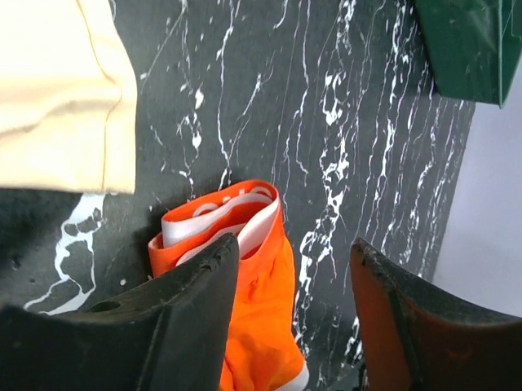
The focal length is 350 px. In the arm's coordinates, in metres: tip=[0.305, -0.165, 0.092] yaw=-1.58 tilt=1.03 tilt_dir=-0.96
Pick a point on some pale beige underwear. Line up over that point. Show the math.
Pale beige underwear: at (36, 90)
Where the gripper would land: (189, 204)
Offset right in the picture ~ -0.060 m
Offset up in the picture ~ 0.061 m
Picture right, in the arm's axes = (cos(yaw), sin(yaw)) = (cos(-1.58), sin(-1.58)) = (-0.009, -1.000)
Picture up, in the arm's axes = (-sin(yaw), cos(yaw)) = (1.000, -0.009)
Move = offset right * picture right + offset up * picture up = -0.060 * (-0.009, -1.000) + 0.061 * (1.000, -0.009) = (0.062, 0.059) m
Goal = tip + move = (0.305, -0.165) + (0.062, 0.059) = (0.367, -0.106) m
Distance to move = sqrt(0.062**2 + 0.059**2) = 0.086 m
Already lined up (within 0.02 m)? 0.086 >= 0.02, so no
